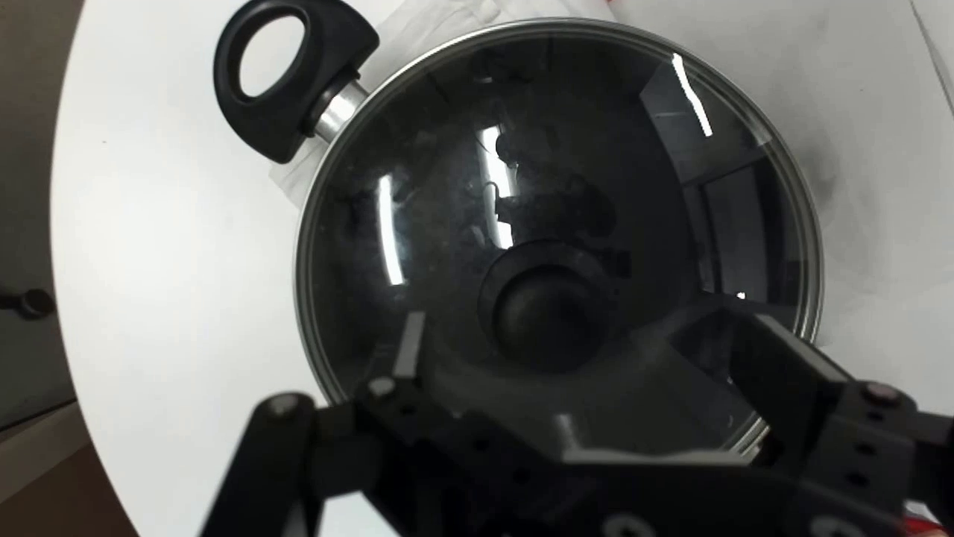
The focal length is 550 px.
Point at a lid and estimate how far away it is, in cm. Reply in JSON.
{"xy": [531, 277], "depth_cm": 21.3}
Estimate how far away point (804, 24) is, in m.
0.325
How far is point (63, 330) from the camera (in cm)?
41.4
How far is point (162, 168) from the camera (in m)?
0.381
